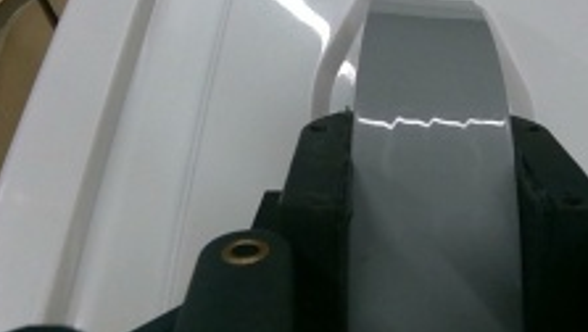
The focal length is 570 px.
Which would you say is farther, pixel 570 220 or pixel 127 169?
pixel 127 169

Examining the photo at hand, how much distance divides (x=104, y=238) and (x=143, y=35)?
4.9 centimetres

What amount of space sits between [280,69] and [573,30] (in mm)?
82

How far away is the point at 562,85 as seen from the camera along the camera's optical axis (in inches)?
5.26

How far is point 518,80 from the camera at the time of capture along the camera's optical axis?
0.438 ft

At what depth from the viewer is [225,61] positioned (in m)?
0.129

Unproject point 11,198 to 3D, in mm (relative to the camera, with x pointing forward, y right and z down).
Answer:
(100, -45, 5)

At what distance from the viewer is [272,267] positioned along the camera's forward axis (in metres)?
0.068

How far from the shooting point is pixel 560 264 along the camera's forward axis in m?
0.072

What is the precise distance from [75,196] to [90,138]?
0.035ft

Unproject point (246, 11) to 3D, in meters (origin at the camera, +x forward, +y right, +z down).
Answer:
(0.139, -0.011, -0.038)

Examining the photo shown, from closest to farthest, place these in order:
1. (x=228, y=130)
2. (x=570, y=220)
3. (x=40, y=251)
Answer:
(x=570, y=220) → (x=40, y=251) → (x=228, y=130)

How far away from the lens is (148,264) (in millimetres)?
101

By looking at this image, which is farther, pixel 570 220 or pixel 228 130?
pixel 228 130

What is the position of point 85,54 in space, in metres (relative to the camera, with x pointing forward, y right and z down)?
(0.116, -0.040, -0.022)

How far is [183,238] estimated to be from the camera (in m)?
0.103

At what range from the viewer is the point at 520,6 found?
14.9 centimetres

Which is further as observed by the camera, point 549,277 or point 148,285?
point 148,285

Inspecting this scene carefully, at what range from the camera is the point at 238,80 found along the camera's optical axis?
0.126 metres

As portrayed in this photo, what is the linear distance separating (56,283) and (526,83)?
0.352ft

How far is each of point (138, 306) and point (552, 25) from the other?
12.2cm

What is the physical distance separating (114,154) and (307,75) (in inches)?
1.74

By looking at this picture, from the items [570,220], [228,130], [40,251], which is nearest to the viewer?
[570,220]
